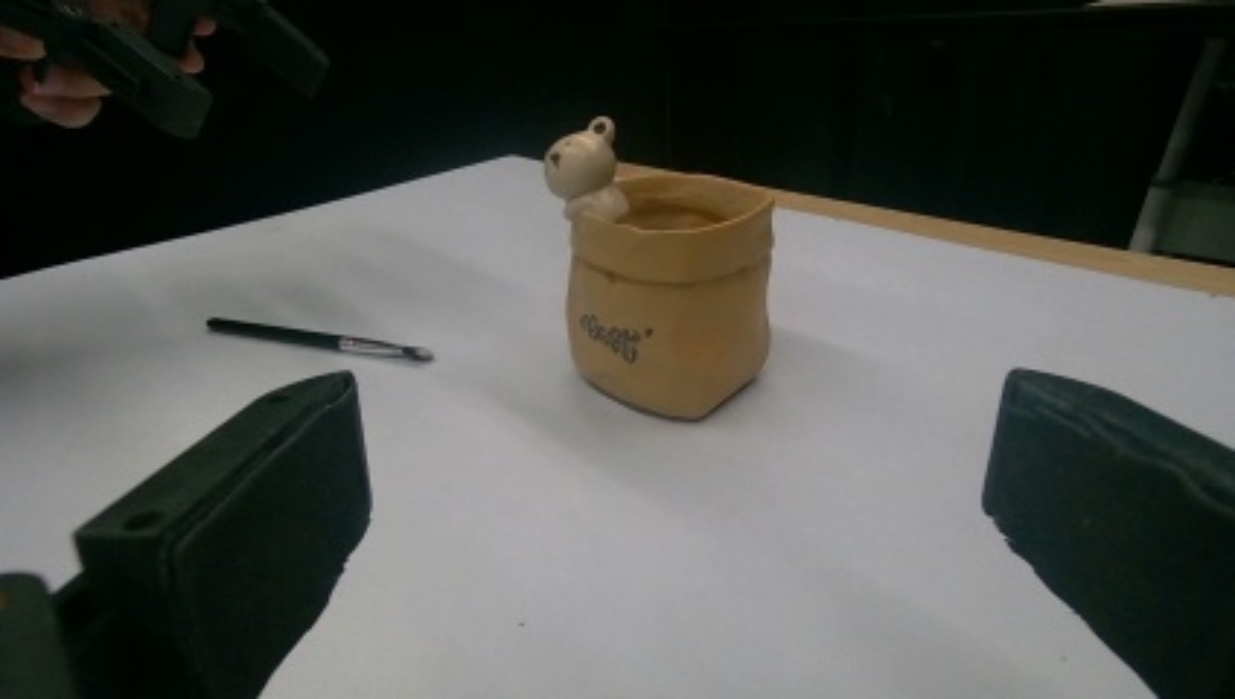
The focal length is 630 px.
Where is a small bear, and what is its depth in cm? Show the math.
Position in the image: (581, 161)
Edges: (546, 179), (615, 167)
Apparent size = √((615 − 546)² + (179 − 167)²) = 70 px
Physical size ≈ 2.5 cm
Depth = focal length × physical size / apparent size = 630 × 2.5 / 70 = 22.5 cm
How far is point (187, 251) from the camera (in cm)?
47.8
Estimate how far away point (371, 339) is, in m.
0.329
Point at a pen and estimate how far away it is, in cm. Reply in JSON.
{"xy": [356, 345], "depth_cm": 31.5}
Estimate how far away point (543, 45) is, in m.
1.152
